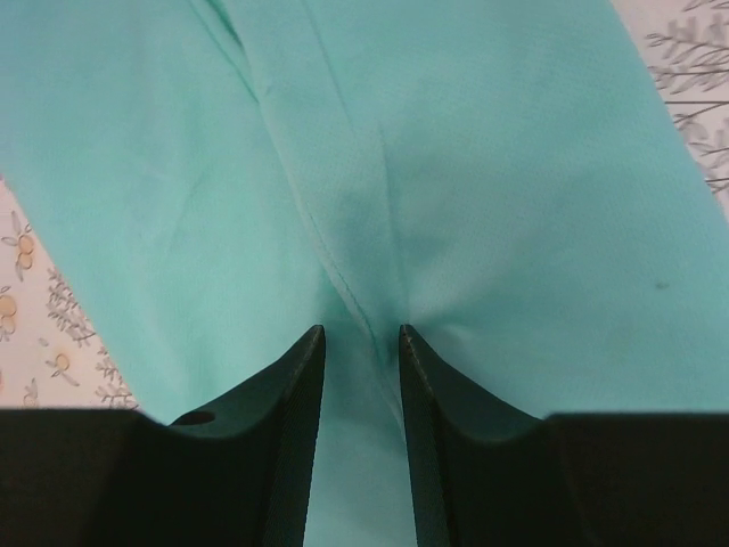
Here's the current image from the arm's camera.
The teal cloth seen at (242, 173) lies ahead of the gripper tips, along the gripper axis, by 50 mm.
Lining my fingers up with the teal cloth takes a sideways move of 43 mm left.
